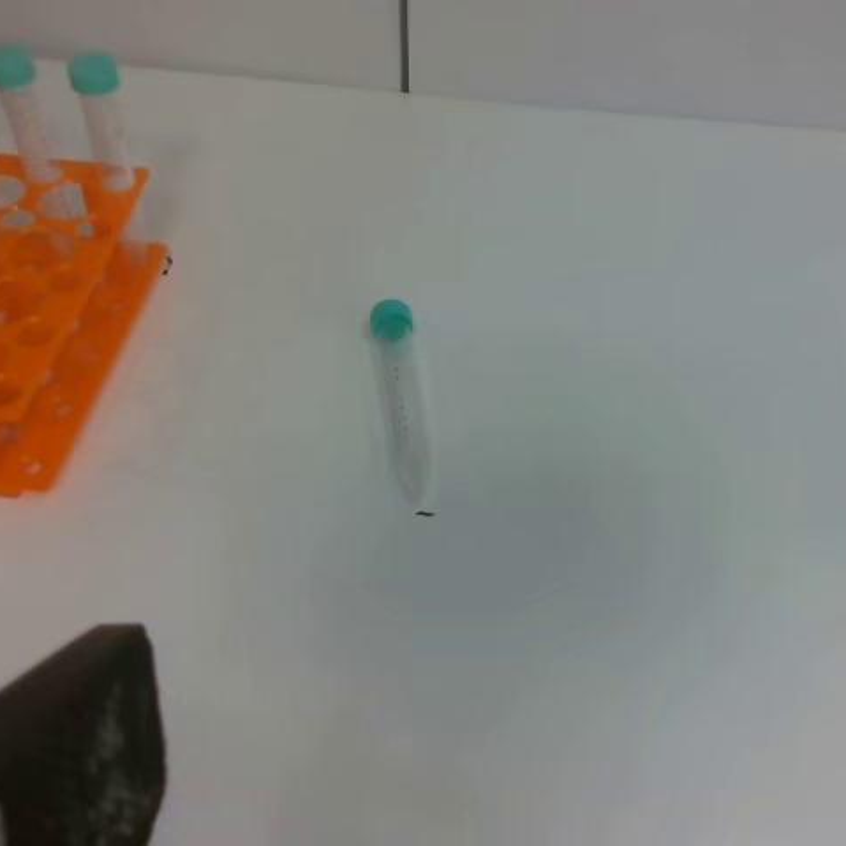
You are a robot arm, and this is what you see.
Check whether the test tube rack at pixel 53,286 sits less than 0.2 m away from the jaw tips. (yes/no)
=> no
